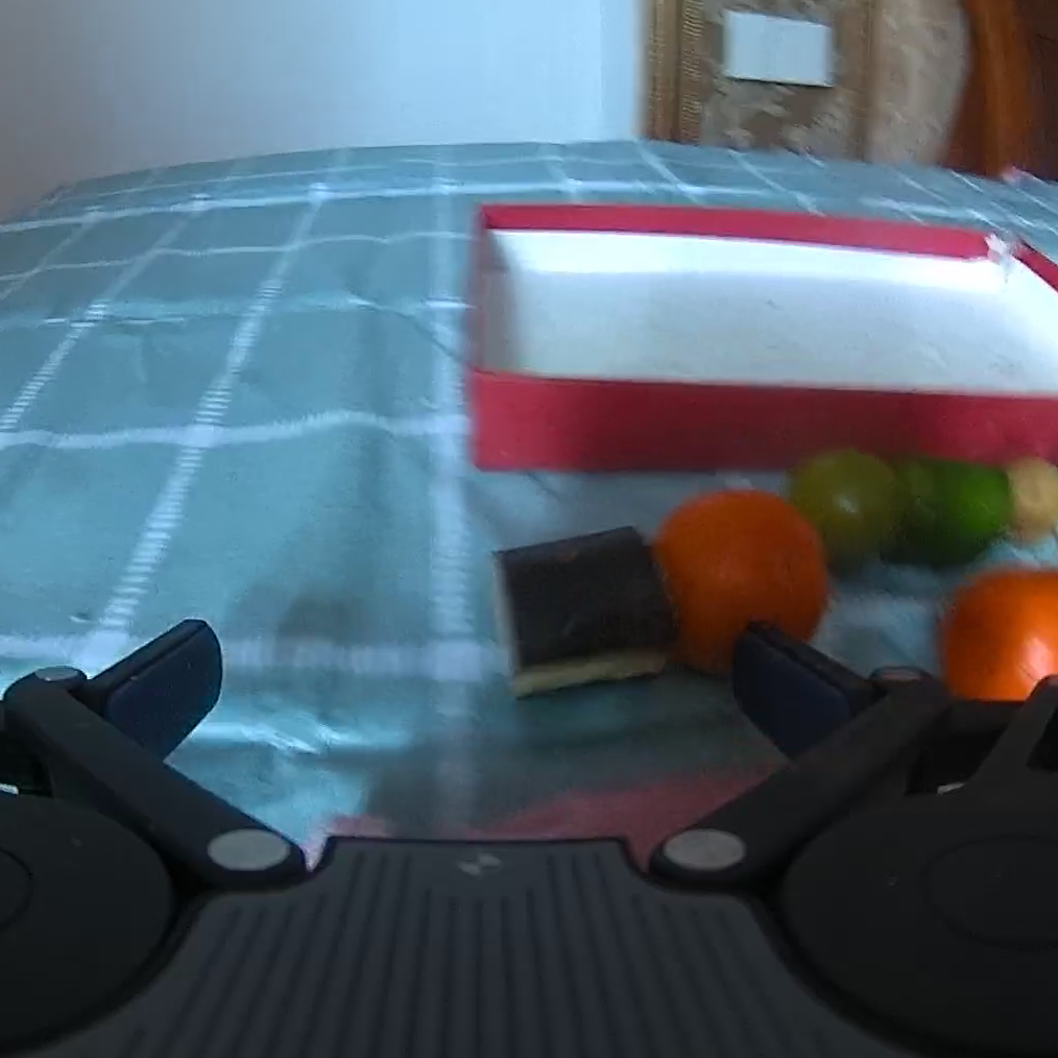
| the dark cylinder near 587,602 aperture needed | 3.5 centimeters |
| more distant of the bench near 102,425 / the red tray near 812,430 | the bench |
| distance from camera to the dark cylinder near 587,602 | 15.1 centimeters |
